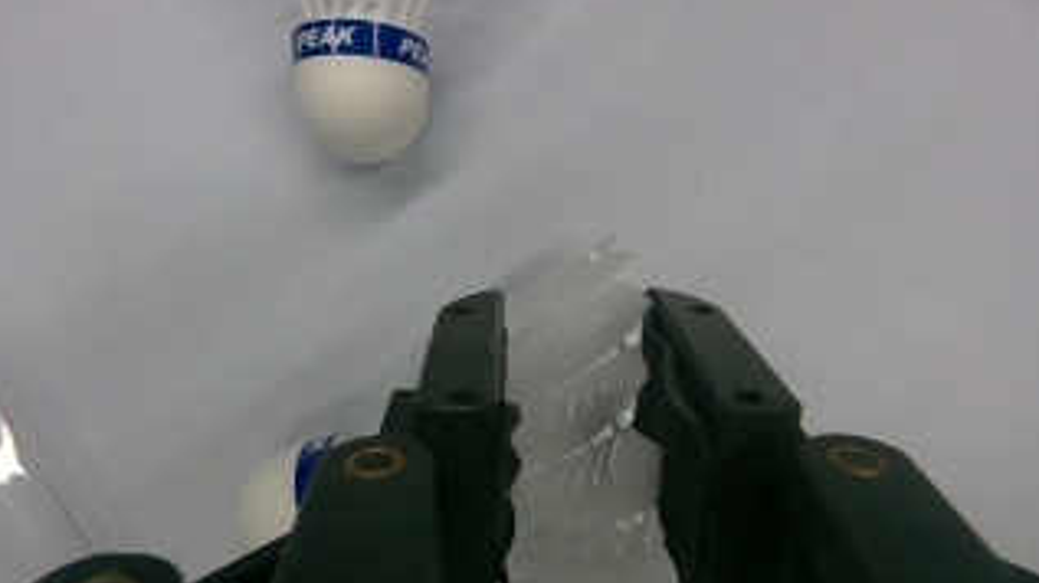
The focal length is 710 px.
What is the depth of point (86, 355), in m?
0.14
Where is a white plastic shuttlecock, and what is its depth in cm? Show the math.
Position in the image: (358, 37)
Edges: (293, 75), (427, 75)
Span in the image = 427 - 293 = 134 px
Real span ~ 2.4 cm
Depth = focal length * real span / span in the image = 710 * 2.4 / 134 = 12.7 cm
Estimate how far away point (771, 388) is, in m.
0.09
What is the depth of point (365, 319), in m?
0.14
